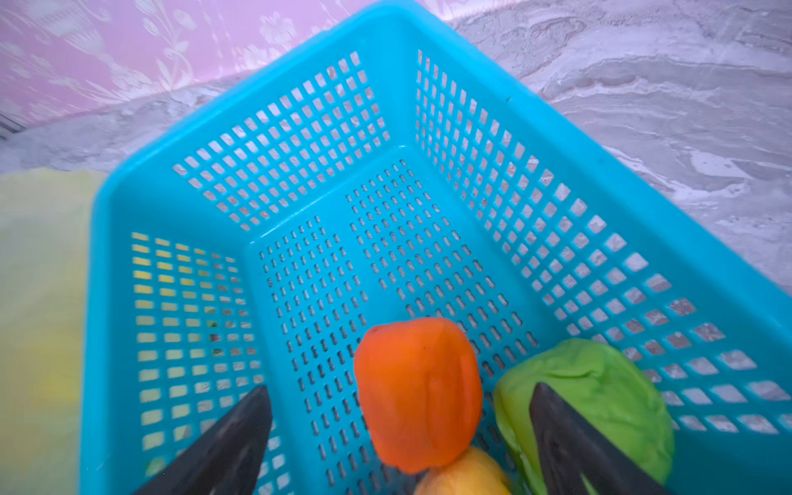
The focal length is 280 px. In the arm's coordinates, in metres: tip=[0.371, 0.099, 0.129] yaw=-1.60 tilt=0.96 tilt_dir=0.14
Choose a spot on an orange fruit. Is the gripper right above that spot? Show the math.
Orange fruit: at (418, 394)
Spot straight below the gripper: (411, 398)
Error right in the image ≈ 0.003 m
Error up in the image ≈ 0.001 m
Image right, in the arm's axes = (cos(yaw), sin(yaw)) = (cos(-1.60), sin(-1.60)) = (-0.029, -1.000)
Image up, in the arm's axes = (-sin(yaw), cos(yaw)) = (1.000, -0.029)
Move = error right × image right + error up × image up = 0.003 × (-0.029, -1.000) + 0.001 × (1.000, -0.029) = (0.001, -0.003) m
Goal = tip + move = (0.371, 0.099) + (0.001, -0.003) = (0.372, 0.096) m
Distance to move = √(0.001² + (-0.003)²) = 0.003 m
Lined up (within 0.02 m)? 0.003 < 0.02, so yes
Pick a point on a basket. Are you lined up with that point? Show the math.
Basket: at (428, 86)
Spot straight below the gripper: (411, 398)
Error right in the image ≈ 0.017 m
Error up in the image ≈ 0.195 m
Image right, in the arm's axes = (cos(yaw), sin(yaw)) = (cos(-1.60), sin(-1.60)) = (-0.029, -1.000)
Image up, in the arm's axes = (-sin(yaw), cos(yaw)) = (1.000, -0.029)
Move = error right × image right + error up × image up = 0.017 × (-0.029, -1.000) + 0.195 × (1.000, -0.029) = (0.195, -0.023) m
Goal = tip + move = (0.371, 0.099) + (0.195, -0.023) = (0.566, 0.076) m
Distance to move = √(0.195² + (-0.023)²) = 0.196 m
Lined up (within 0.02 m)? 0.196 ≥ 0.02, so no
